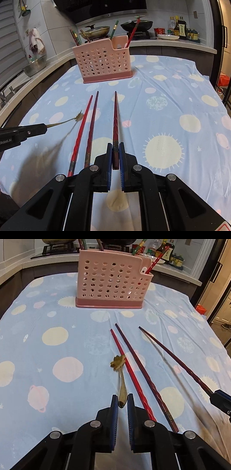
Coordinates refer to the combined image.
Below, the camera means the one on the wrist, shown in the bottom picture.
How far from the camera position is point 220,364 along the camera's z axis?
27.7 centimetres

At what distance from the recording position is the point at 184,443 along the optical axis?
0.183ft

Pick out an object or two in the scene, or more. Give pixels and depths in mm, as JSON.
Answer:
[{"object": "red chopstick", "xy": [130, 372], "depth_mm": 211}, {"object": "small brass spoon", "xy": [119, 370], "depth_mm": 211}, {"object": "dark chopstick", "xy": [143, 372], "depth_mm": 215}, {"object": "pink perforated utensil holder", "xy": [111, 278], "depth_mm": 267}]

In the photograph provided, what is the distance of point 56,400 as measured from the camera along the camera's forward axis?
16.1 cm

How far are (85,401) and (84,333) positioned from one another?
0.134m

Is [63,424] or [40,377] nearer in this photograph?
[63,424]

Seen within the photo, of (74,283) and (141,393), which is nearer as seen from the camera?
(141,393)

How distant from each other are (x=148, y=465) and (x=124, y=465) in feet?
0.103

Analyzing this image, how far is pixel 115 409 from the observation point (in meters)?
0.100

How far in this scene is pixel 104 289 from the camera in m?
0.289

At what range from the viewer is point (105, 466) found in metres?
0.116

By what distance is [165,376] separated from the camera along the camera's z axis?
220 mm

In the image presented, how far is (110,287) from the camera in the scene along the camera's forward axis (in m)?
0.287

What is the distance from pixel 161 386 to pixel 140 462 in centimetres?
12.6

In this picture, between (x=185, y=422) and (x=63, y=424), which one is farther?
(x=185, y=422)

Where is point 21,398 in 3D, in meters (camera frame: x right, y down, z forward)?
(-0.139, 0.061, 0.149)

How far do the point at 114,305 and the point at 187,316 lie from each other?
0.870 ft

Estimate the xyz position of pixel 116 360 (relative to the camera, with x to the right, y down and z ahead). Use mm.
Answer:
(1, 10, 216)
